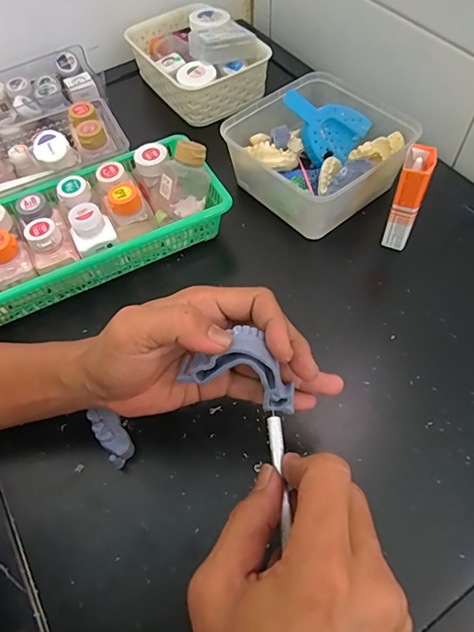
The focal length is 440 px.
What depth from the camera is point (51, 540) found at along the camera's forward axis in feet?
1.091

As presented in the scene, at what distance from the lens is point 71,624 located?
0.992 ft

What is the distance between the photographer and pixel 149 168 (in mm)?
453

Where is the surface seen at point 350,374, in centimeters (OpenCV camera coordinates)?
(10.0, 5.2, 39.0)

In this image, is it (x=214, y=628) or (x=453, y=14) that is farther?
(x=453, y=14)

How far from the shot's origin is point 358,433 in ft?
1.187

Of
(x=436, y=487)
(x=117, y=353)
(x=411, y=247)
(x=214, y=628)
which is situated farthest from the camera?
(x=411, y=247)

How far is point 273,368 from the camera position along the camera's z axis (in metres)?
0.273

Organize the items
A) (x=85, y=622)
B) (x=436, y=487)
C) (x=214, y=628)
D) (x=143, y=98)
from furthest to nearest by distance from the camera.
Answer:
(x=143, y=98) → (x=436, y=487) → (x=85, y=622) → (x=214, y=628)

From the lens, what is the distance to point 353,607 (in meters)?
0.172

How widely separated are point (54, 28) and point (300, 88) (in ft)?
1.417

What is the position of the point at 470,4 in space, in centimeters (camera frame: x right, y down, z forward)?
(39.7, -53.1, 74.9)

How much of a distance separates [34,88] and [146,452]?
48.7cm

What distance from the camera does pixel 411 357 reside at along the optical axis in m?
0.395

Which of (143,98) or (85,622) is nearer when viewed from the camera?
(85,622)

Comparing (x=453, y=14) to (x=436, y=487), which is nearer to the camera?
(x=436, y=487)

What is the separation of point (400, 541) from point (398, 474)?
4.7cm

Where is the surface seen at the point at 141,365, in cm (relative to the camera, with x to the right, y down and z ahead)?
(-5.8, 3.0, 26.9)

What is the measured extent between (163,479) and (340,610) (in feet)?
0.684

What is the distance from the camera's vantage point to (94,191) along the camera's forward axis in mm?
447

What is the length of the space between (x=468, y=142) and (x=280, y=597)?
0.532 m

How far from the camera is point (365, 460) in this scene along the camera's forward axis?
0.350m
